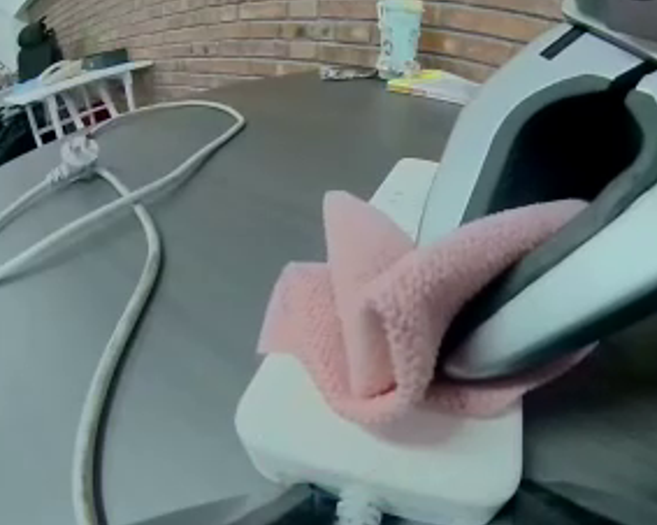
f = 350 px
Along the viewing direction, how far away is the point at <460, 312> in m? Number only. 0.100
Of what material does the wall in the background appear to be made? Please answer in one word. Brick
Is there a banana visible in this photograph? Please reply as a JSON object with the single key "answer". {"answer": "no"}
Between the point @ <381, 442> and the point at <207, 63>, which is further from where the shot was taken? point at <207, 63>
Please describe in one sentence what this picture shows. A robotic gripper holds a pink cloth against a white object on a dark grey surface, with a pale cable lying to the left and a wall in the background.
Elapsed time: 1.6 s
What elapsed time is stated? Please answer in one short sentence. The stated elapsed time is 1.6 s.
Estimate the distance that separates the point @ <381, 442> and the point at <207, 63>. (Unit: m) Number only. 1.625
